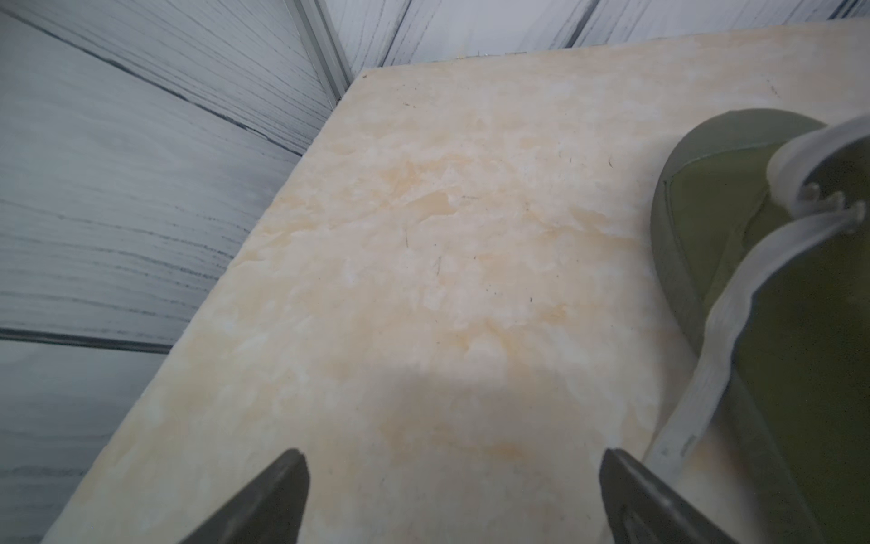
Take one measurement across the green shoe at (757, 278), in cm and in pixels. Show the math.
Real size ≈ 18.5 cm
Opposite edges: (757, 109), (757, 490)
Size in the image = 490 - 109 = 381 px
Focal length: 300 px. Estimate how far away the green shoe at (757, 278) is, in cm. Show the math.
Distance from the camera = focal length * real size / size in the image = 300 * 18.5 / 381 = 14.6 cm
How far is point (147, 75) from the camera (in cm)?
23.6
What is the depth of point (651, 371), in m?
0.144
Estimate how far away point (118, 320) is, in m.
0.240
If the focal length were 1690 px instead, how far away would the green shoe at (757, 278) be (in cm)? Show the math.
Distance from the camera = focal length * real size / size in the image = 1690 * 18.5 / 381 = 82.1 cm
